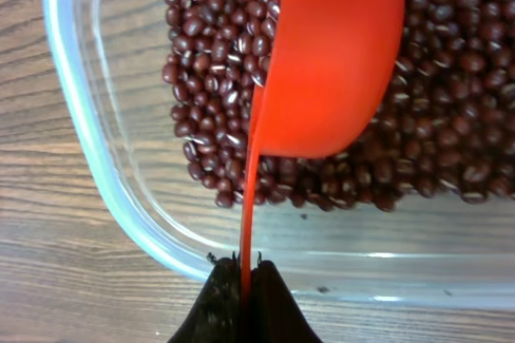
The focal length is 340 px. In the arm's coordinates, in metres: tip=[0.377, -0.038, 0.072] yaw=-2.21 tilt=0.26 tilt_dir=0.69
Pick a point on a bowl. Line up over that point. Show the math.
Bowl: pixel (500, 253)
Where the gripper would land: (278, 211)
Gap right in the image ≈ 0.095 m
Gap up in the image ≈ -0.031 m
Image right, in the arm's axes = (cos(yaw), sin(yaw)) = (cos(-2.21), sin(-2.21)) = (-0.597, -0.803)
Image up, in the arm's axes = (-sin(yaw), cos(yaw)) = (0.803, -0.597)
Move = gap right * image right + gap up * image up = 0.095 * (-0.597, -0.803) + (-0.031) * (0.803, -0.597) = (-0.082, -0.058) m
Target = tip + move = (0.377, -0.038) + (-0.082, -0.058) = (0.295, -0.096) m
Length of the move = sqrt((-0.082)^2 + (-0.058)^2) = 0.100 m
Already lined up (within 0.02 m)? 0.100 >= 0.02, so no
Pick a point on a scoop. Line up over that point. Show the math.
Scoop: pixel (343, 6)
Where the gripper would land: (278, 211)
Gap right in the image ≈ 0.018 m
Gap up in the image ≈ 0.070 m
Image right, in the arm's axes = (cos(yaw), sin(yaw)) = (cos(-2.21), sin(-2.21)) = (-0.597, -0.803)
Image up, in the arm's axes = (-sin(yaw), cos(yaw)) = (0.803, -0.597)
Move = gap right * image right + gap up * image up = 0.018 * (-0.597, -0.803) + 0.070 * (0.803, -0.597) = (0.045, -0.056) m
Target = tip + move = (0.377, -0.038) + (0.045, -0.056) = (0.422, -0.094) m
Length of the move = sqrt(0.045^2 + (-0.056)^2) = 0.072 m
Already lined up (within 0.02 m)? 0.072 >= 0.02, so no
